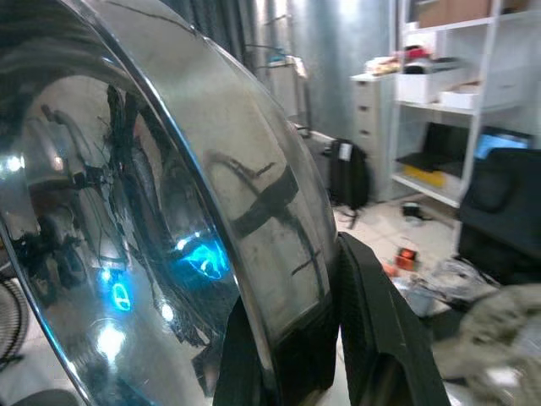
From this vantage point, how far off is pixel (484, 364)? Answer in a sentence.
The estimated depth of pixel (484, 364) from the camera is 0.696 m.
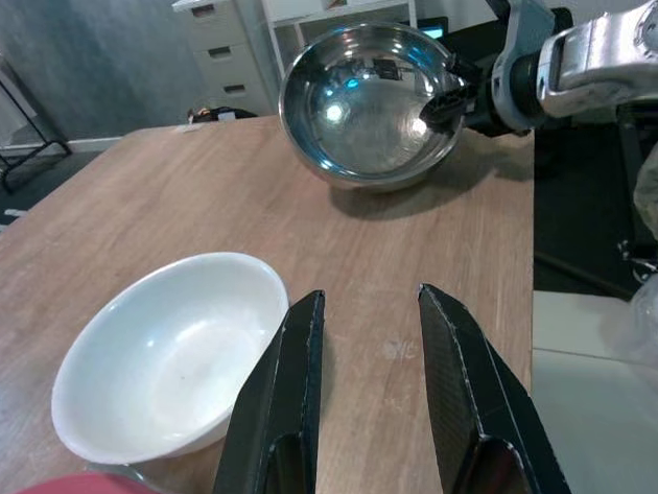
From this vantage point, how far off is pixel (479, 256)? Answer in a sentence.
The estimated depth of pixel (479, 256) from the camera is 0.324 m.
